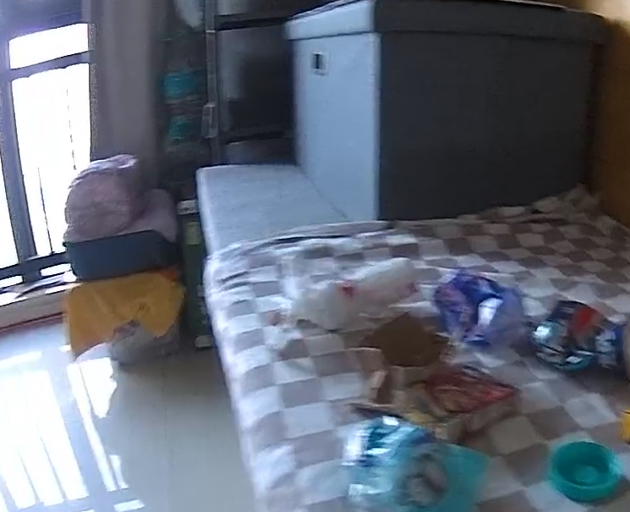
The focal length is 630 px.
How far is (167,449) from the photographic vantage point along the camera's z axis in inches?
54.72

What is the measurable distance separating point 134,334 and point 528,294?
1.288 m

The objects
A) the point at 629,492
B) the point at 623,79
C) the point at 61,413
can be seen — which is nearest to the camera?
the point at 629,492

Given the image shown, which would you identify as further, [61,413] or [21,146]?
[21,146]

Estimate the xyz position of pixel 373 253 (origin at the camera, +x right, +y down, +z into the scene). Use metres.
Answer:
(0.077, -0.003, 0.833)

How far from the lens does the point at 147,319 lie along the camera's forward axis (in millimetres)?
1687

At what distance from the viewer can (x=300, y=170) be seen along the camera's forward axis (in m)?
1.453

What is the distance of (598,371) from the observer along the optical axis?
0.525 metres

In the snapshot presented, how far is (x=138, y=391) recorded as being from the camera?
1.660 m

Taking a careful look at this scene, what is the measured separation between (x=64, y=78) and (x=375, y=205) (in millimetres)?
1629

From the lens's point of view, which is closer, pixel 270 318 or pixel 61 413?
pixel 270 318

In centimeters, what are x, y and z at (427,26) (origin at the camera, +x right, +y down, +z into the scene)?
(13.5, -31.9, 82.0)

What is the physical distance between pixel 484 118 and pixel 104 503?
1057mm

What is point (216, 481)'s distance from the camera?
1.262 metres

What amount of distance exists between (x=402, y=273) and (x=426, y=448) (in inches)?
12.54

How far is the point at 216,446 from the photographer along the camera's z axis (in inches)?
54.41

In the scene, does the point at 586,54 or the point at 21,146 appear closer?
the point at 586,54

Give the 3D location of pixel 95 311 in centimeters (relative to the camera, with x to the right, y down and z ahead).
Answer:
(-60.7, 12.1, 165.8)

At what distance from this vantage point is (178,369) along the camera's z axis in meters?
1.750

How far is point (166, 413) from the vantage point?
1.540m

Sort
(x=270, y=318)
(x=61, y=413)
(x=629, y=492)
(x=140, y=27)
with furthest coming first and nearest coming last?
(x=140, y=27), (x=61, y=413), (x=270, y=318), (x=629, y=492)

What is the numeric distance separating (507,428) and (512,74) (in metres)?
0.593

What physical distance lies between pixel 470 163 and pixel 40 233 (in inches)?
71.79
